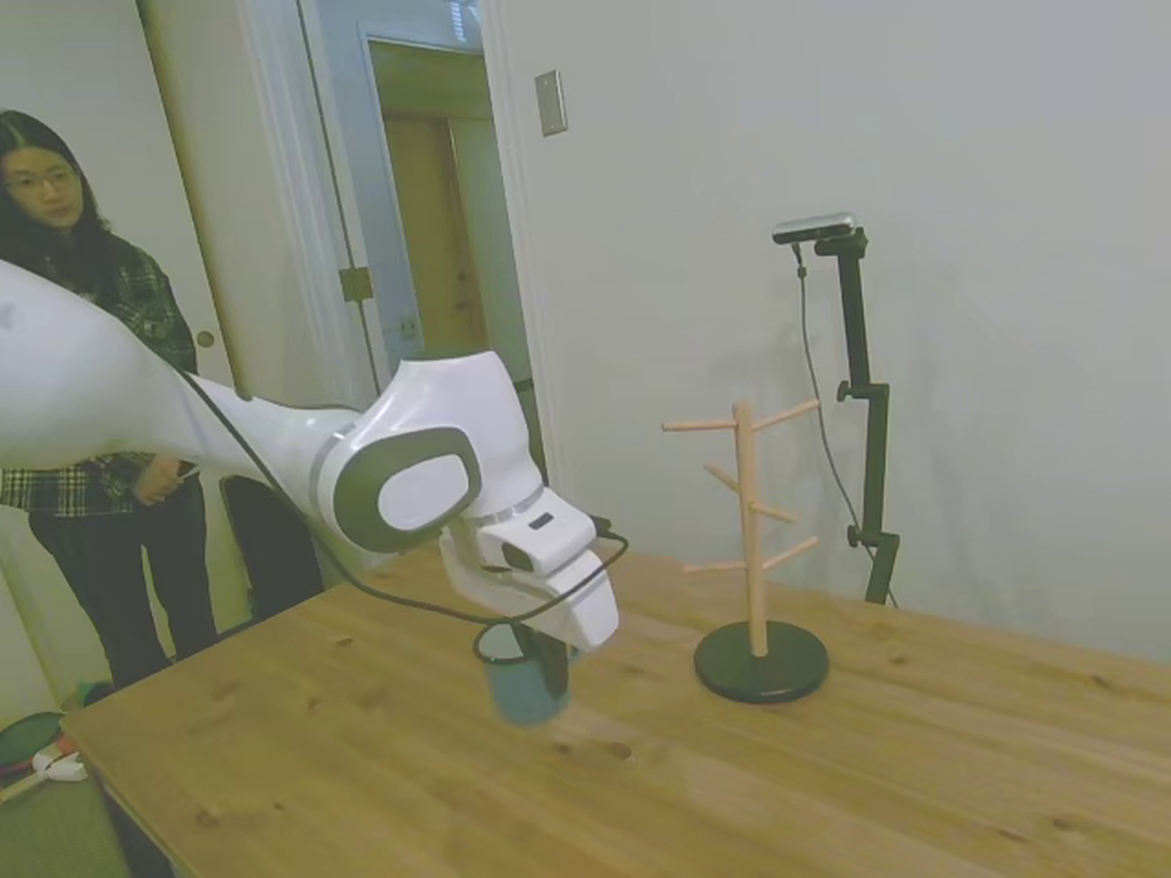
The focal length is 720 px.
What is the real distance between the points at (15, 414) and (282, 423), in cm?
21.1
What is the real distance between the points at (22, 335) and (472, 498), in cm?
28.2
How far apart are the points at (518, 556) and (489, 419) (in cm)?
11.0
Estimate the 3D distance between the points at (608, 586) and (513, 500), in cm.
10.3
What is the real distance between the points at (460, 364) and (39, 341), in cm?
25.0
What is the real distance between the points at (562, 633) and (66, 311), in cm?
40.5
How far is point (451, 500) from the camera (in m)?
0.520
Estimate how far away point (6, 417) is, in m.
0.360
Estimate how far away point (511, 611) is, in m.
0.643
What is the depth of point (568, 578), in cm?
55.5
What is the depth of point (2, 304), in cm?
35.7
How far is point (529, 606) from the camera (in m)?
0.614
